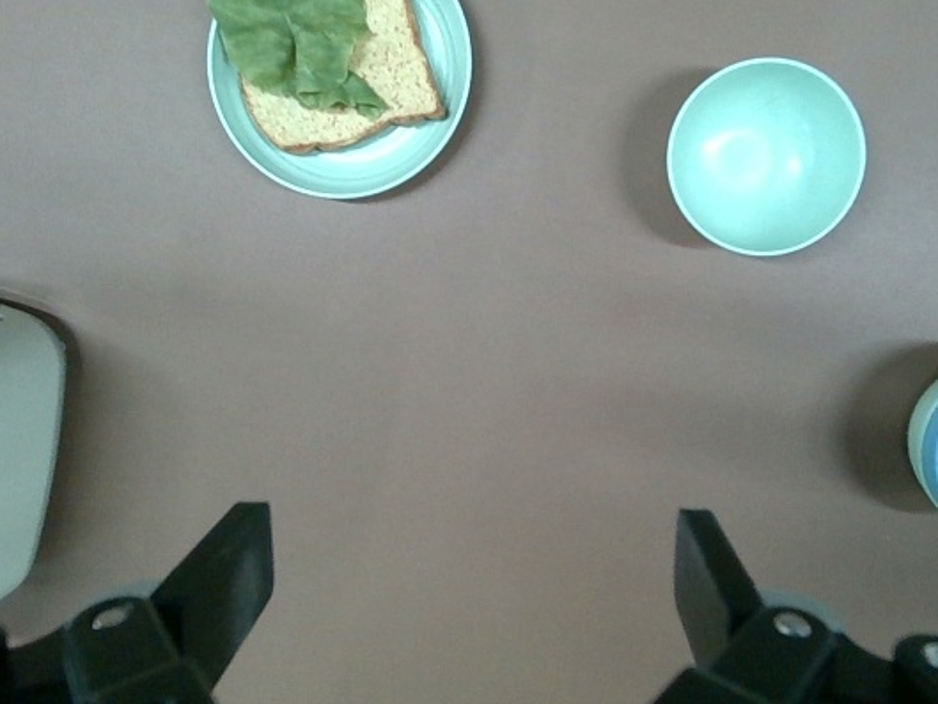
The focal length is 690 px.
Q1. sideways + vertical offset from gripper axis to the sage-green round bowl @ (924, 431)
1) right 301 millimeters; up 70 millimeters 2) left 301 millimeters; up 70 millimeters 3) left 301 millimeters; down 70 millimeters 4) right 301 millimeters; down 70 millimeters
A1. 4) right 301 millimeters; down 70 millimeters

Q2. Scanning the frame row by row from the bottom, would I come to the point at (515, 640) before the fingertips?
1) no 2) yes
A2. 2) yes

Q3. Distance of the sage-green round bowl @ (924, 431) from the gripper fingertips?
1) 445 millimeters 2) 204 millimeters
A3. 1) 445 millimeters

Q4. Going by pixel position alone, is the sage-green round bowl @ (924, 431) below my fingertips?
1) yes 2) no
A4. 2) no

